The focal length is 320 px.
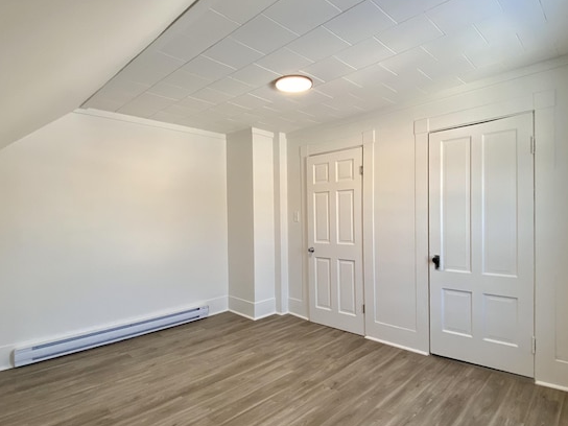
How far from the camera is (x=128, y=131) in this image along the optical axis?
3730 millimetres

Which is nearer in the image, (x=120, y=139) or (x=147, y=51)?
(x=147, y=51)

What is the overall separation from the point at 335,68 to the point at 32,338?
3.65 metres

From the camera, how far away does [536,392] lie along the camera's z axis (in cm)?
227

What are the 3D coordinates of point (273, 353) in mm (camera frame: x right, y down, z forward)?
(-102, 1388, 3128)

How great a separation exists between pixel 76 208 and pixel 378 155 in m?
3.17

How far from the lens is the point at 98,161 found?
3.53 meters

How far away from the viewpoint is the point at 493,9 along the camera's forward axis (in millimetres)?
1751

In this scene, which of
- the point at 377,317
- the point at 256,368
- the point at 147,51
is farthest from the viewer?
the point at 377,317

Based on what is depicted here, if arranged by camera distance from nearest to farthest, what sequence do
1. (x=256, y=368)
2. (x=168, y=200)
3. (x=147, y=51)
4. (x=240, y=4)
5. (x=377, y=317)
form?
(x=240, y=4) < (x=147, y=51) < (x=256, y=368) < (x=377, y=317) < (x=168, y=200)

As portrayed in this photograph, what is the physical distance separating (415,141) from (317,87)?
1105mm

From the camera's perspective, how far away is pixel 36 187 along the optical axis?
3.17 meters

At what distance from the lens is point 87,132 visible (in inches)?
136

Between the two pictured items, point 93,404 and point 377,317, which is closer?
point 93,404

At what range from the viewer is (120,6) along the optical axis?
1302 millimetres

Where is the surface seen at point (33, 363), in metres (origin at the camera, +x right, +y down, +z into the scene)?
(-2.32, 1.41, 3.06)

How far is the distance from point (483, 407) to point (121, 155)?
407 cm

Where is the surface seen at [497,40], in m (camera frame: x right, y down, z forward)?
(1.40, -1.13, 2.07)

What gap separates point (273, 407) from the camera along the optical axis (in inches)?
88.3

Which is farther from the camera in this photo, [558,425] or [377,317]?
[377,317]

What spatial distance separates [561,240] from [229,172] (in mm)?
3708

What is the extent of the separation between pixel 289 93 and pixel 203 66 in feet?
2.78

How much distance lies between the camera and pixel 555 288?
7.58 ft
